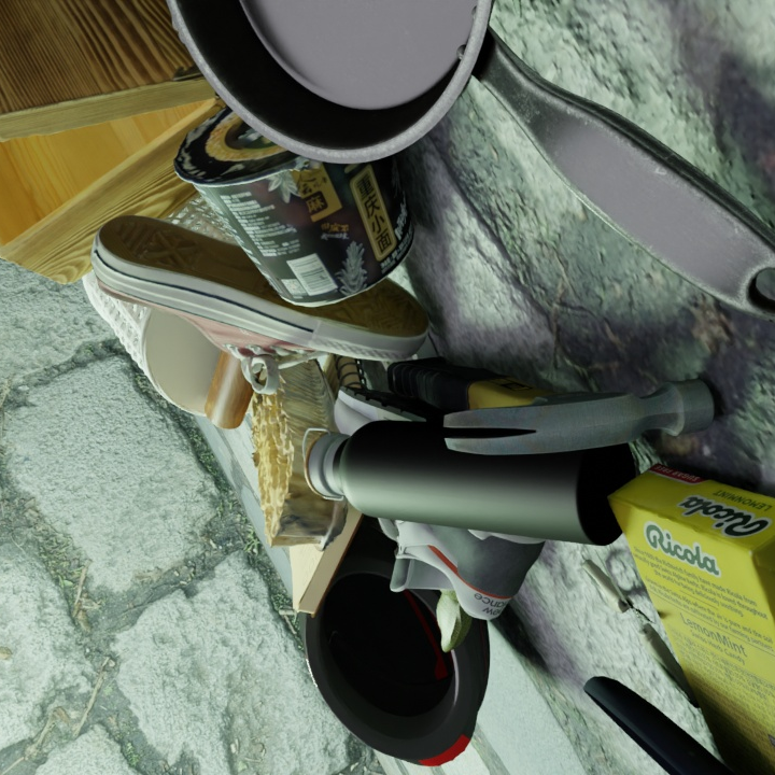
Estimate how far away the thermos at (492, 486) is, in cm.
58.5
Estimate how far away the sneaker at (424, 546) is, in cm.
69.1
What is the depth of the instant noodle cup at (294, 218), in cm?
63.9
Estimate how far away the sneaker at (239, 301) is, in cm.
71.6
